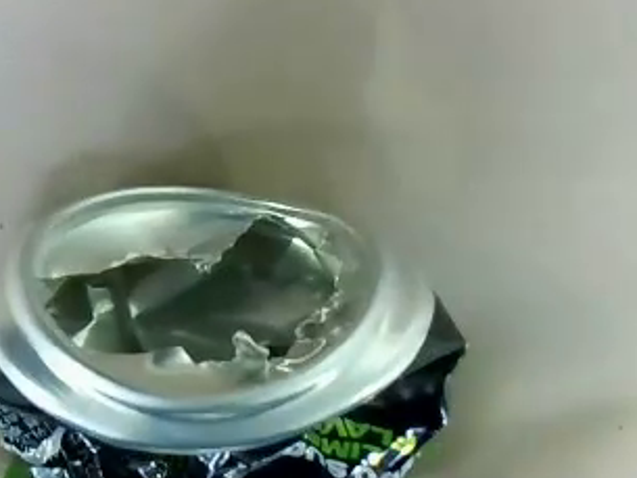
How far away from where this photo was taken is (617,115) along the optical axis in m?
0.131

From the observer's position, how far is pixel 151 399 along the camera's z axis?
83 millimetres

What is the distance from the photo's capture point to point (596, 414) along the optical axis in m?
0.167

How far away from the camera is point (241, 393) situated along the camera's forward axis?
8.6cm

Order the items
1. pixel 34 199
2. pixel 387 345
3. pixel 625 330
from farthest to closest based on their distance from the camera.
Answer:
pixel 625 330, pixel 34 199, pixel 387 345

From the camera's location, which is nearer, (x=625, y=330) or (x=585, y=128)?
(x=585, y=128)

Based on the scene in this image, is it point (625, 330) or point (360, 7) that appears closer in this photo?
point (360, 7)

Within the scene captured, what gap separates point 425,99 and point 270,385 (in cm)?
5.8

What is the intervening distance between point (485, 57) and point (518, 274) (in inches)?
1.73

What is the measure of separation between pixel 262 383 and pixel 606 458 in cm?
12.6

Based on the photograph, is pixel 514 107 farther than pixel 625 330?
No

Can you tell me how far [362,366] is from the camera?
9.1 centimetres

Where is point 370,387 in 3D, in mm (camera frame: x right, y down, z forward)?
(7, 18, 92)

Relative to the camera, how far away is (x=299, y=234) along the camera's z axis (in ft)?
0.343

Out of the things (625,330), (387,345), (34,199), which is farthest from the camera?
(625,330)

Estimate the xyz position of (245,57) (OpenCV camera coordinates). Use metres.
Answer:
(-0.011, -0.028, 0.112)

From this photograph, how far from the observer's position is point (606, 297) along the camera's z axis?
15.0cm

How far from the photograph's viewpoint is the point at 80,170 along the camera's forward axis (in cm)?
11.4

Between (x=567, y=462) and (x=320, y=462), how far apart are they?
3.87 inches

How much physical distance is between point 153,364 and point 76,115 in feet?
0.147

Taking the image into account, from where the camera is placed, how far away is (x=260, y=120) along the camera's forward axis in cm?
11.7

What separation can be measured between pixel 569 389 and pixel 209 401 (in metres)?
0.104

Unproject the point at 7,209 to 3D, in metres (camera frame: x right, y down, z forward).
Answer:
(-0.050, -0.005, 0.114)
